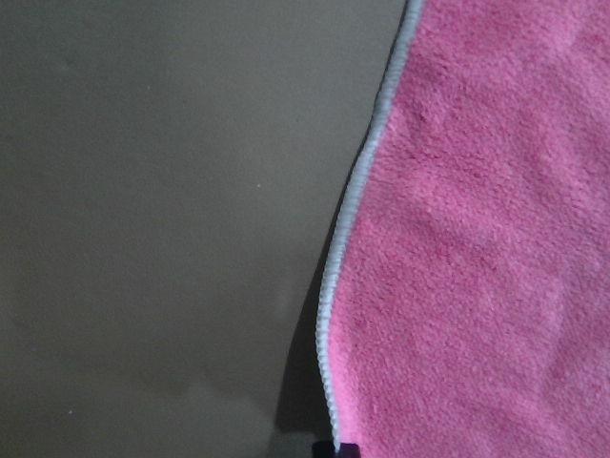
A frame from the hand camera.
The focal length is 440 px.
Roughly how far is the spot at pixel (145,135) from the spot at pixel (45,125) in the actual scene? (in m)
0.036 m

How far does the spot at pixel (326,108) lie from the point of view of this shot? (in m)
0.178 m

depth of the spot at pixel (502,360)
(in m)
0.189 m

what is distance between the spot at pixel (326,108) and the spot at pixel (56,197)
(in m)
0.109 m

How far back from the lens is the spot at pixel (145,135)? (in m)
0.170 m

